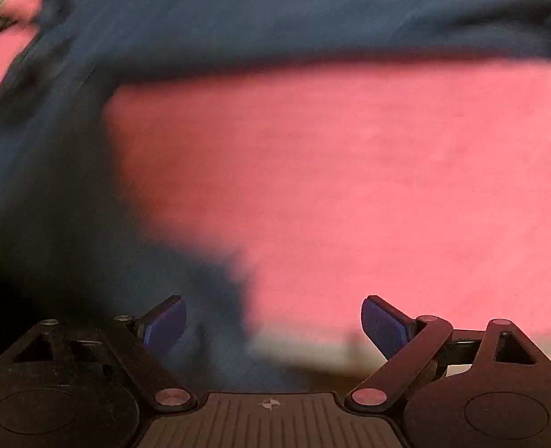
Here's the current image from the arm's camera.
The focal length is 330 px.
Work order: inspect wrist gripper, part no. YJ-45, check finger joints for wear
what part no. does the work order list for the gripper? YJ-45
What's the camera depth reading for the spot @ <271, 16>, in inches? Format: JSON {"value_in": 12.1}
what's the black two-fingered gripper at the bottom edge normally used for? It's used for grasping and holding objects.
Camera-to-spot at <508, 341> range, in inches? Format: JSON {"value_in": 3.0}
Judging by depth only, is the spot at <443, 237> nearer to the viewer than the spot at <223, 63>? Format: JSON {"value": true}
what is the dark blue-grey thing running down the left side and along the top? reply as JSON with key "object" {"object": "cloth"}
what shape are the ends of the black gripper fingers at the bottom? The ends of the fingers are rounded.
